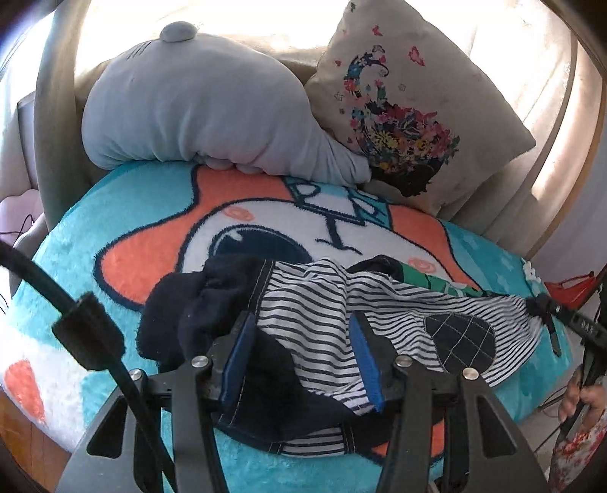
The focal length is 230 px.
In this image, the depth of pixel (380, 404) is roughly 0.062 m.
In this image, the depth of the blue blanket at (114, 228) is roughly 0.177 m.
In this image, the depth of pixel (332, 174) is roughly 0.329 m.
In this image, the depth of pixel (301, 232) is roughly 0.256 m.
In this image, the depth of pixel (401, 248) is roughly 0.291 m.
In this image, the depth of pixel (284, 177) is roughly 0.330 m.
